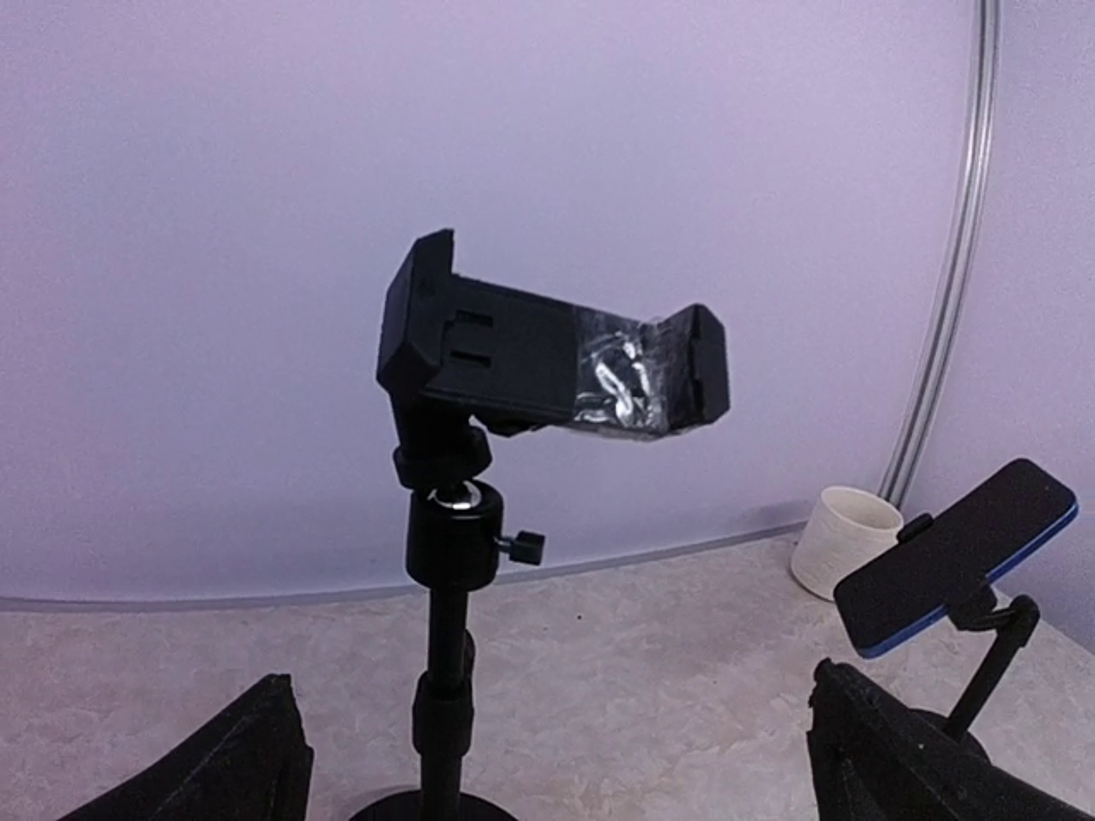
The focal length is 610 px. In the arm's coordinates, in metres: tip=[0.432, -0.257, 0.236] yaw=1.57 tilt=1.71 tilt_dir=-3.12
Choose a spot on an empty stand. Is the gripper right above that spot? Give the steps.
Empty stand: pixel (450, 565)
Spot straight below the gripper: below the picture
Gap right in the picture ≈ -0.026 m
Gap up in the picture ≈ 0.072 m
Picture right, in the arm's axes = (cos(yaw), sin(yaw)) = (cos(1.57), sin(1.57)) = (0.001, 1.000)
Picture up, in the arm's axes = (-sin(yaw), cos(yaw)) = (-1.000, 0.001)
Move = gap right * picture right + gap up * picture up = -0.026 * (0.001, 1.000) + 0.072 * (-1.000, 0.001) = (-0.072, -0.026) m
New position = tip + move = (0.432, -0.257) + (-0.072, -0.026) = (0.360, -0.283) m
Distance to move = sqrt((-0.072)^2 + (-0.026)^2) = 0.077 m
Lined up (within 0.02 m)? 0.077 >= 0.02, so no
